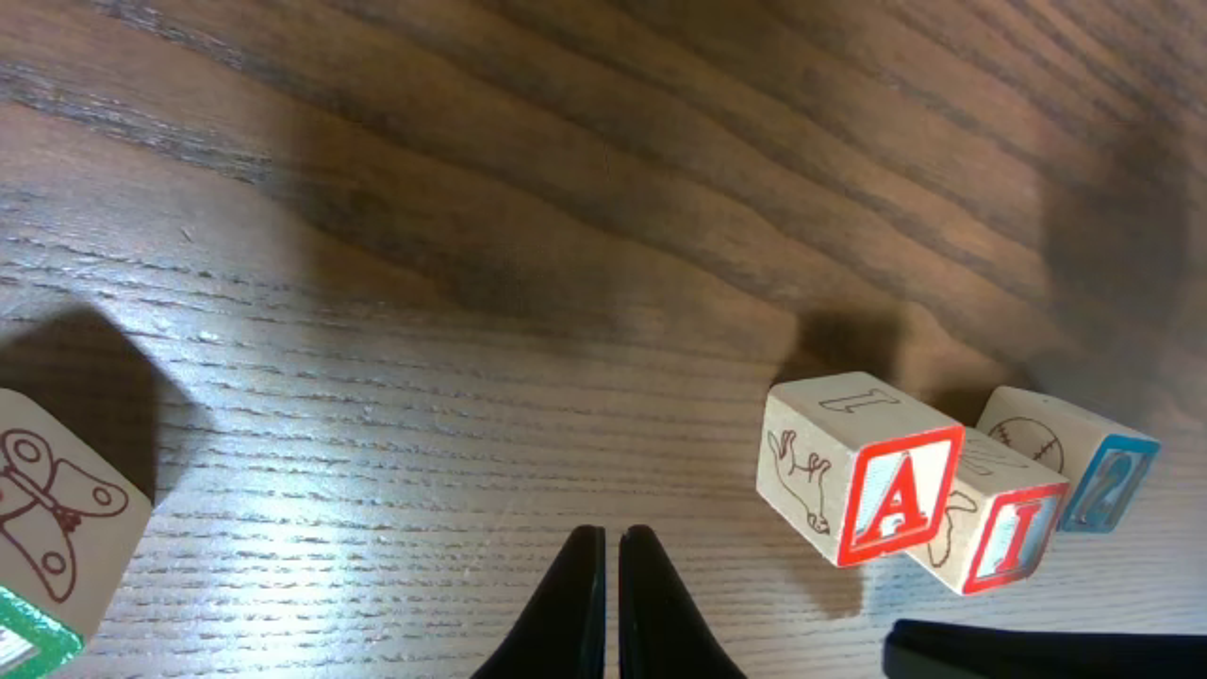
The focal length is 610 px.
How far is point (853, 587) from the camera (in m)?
0.19
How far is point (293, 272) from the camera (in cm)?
9.9
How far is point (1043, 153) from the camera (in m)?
0.15
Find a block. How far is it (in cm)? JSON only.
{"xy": [860, 446], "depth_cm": 12.0}
